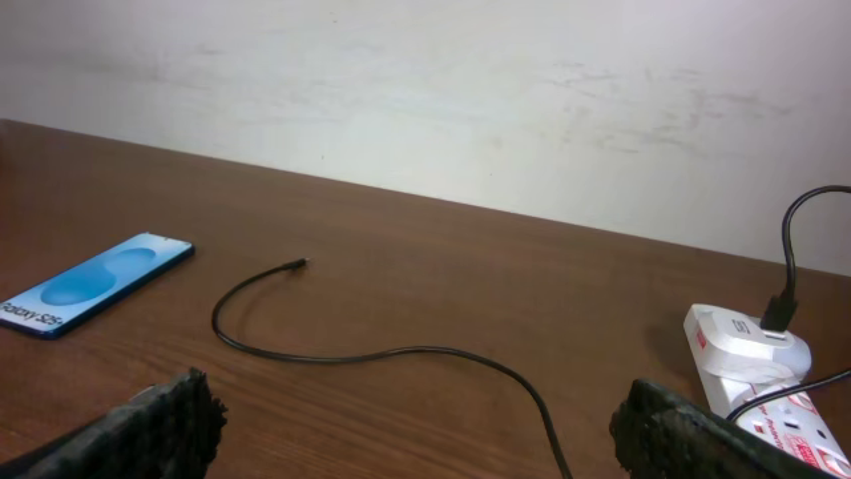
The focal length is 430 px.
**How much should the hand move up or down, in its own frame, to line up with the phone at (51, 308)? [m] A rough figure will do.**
Move the gripper 0.13 m down.

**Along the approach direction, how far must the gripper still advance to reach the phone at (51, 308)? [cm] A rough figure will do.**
23 cm.

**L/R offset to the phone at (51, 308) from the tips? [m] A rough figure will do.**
About 0.32 m left, I think.

